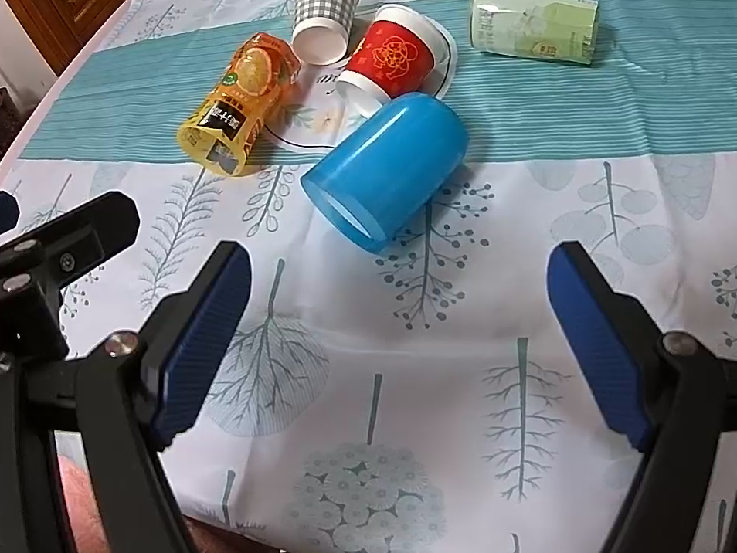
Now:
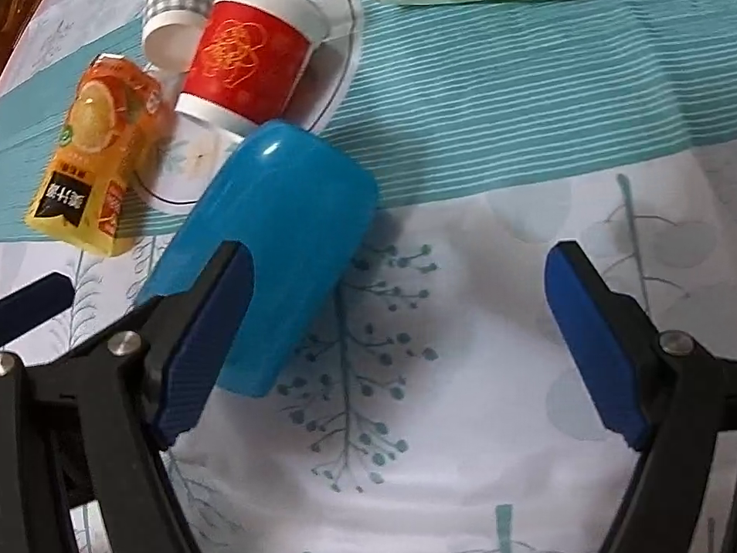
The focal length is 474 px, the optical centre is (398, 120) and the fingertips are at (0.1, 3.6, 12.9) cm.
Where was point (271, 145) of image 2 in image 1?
[419, 104]
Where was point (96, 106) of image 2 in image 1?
[258, 65]
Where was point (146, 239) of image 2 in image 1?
[273, 166]
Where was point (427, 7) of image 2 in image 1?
[500, 56]
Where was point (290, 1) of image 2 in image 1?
[430, 33]
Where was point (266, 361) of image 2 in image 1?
[391, 229]
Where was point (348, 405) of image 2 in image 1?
[426, 271]
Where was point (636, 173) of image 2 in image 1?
[614, 162]
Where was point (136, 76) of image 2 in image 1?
[288, 54]
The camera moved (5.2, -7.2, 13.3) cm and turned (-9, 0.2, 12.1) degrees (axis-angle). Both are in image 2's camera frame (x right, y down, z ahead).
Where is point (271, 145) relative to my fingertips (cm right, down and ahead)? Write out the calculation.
In image 1: (419, 104)
Lens distortion: small
Without the rotation = (419, 104) rotated by (9, -0.2, -12.1) degrees = (406, 25)
Shift in x = 406 - 271 = 135 px
Pixels from centre = 406 - 398 = 8 px
Depth = (focal length * move right - pixels from centre * move ahead) / shift = (474 * 5.2 - 8 * 13.3) / 135 = (2464.8 - 106.4) / 135 = 2358.4 / 135 = 17.5 cm
Right of the camera ≈ -4.8 cm
Down from the camera ≈ 1.0 cm
Offset = (right, down, depth) - fingertips = (-4.8, 1.0, 17.5) - (0.1, 3.6, 12.9) = (-4.9, -2.6, 4.6) cm
Between the fingers? no
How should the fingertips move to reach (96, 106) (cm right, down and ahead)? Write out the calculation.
In image 1: (258, 65)
Lens distortion: too large to triangulate
Estimated depth ≈ 25.1 cm
Right of the camera ≈ -18.8 cm
Down from the camera ≈ -0.8 cm
Offset = (right, down, depth) - fingertips = (-18.8, -0.8, 25.1) - (0.1, 3.6, 12.9) = (-18.9, -4.4, 12.2) cm
Between the fingers? no
